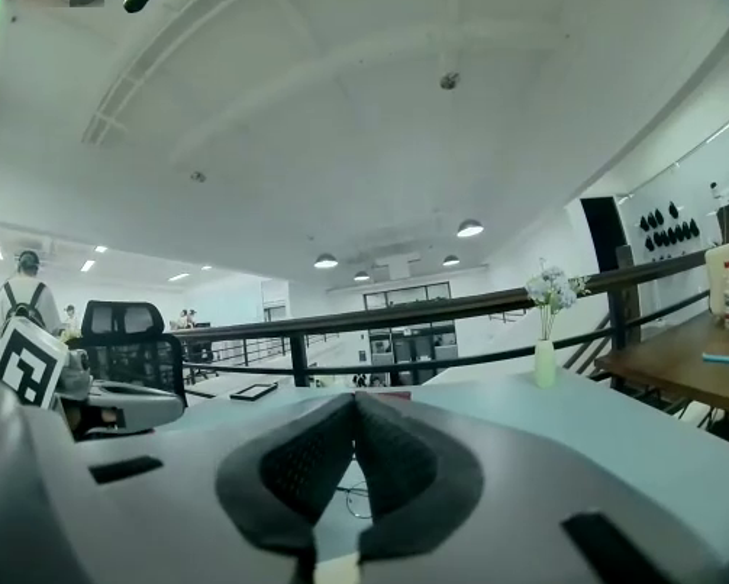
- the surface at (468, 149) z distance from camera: 2.99 m.
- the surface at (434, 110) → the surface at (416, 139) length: 0.52 m.
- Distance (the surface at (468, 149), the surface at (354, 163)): 1.87 m.
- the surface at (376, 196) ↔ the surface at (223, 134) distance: 2.75 m.
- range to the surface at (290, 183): 3.27 m.
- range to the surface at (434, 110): 2.33 m.
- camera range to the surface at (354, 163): 3.13 m.
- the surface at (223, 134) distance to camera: 2.09 m.
